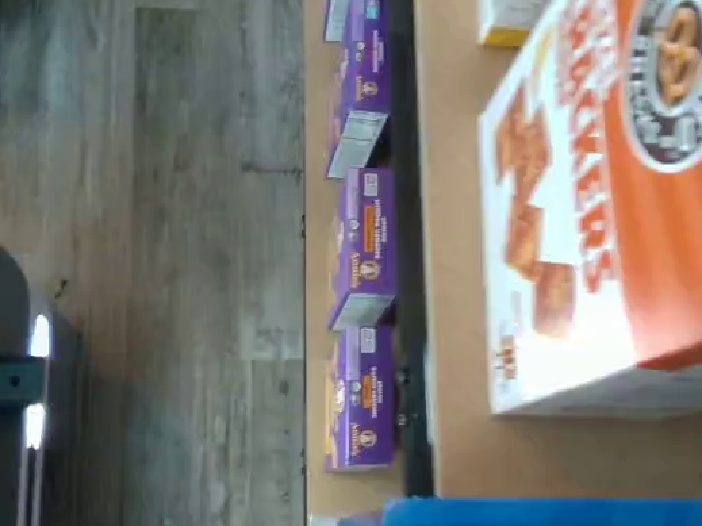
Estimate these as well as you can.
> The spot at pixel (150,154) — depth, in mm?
Approx. 1115 millimetres
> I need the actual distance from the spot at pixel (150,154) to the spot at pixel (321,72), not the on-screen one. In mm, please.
Approx. 256 millimetres
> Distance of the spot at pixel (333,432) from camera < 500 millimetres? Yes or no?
No
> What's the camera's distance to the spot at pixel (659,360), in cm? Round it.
Approx. 21 centimetres
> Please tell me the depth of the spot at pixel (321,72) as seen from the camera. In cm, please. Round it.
Approx. 113 centimetres
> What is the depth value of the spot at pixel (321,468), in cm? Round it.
Approx. 96 centimetres
